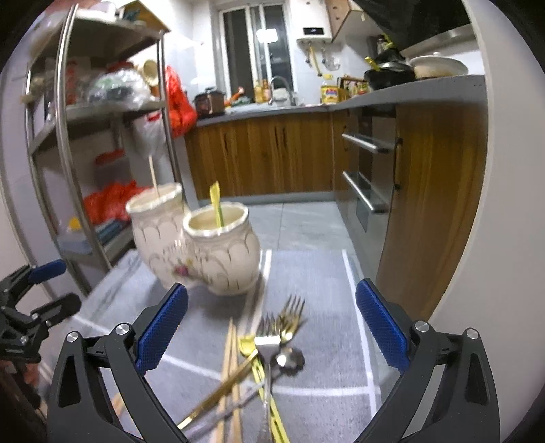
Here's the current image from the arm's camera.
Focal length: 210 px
**Any spoon in view?**
yes

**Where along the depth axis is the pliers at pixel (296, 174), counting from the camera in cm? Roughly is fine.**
not in the image

